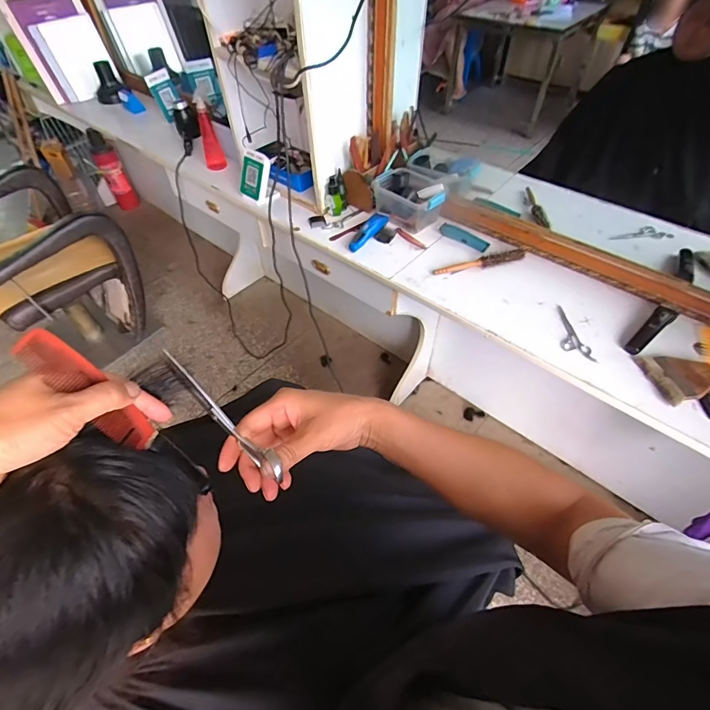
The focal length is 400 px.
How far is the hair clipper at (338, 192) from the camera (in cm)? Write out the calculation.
Edge pixels: (333, 174), (340, 215)
Physical size across the view ≈ 12.3 cm
Size in pixels = sqrt((340 - 333)^2 + (215 - 174)^2) = 42 px
Distance from the camera = focal length * physical size / size in pixels = 400 * 12.3 / 42 = 117.1 cm
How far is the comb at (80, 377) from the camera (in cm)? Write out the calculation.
Edge pixels: (23, 335), (151, 443)
Physical size across the view ≈ 11.3 cm
Size in pixels = sqrt((151 - 23)^2 + (443 - 335)^2) = 167 px
Distance from the camera = focal length * physical size / size in pixels = 400 * 11.3 / 167 = 27.1 cm
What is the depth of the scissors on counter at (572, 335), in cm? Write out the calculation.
Edge pixels: (556, 306), (596, 362)
Physical size across the view ≈ 15.6 cm
Size in pixels = sqrt((596 - 556)^2 + (362 - 306)^2) = 69 px
Distance from the camera = focal length * physical size / size in pixels = 400 * 15.6 / 69 = 90.4 cm
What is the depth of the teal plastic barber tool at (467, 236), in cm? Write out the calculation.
Edge pixels: (440, 226), (488, 248)
Physical size across the view ≈ 14.9 cm
Size in pixels = sqrt((488 - 440)^2 + (248 - 226)^2) = 53 px
Distance from the camera = focal length * physical size / size in pixels = 400 * 14.9 / 53 = 112.5 cm
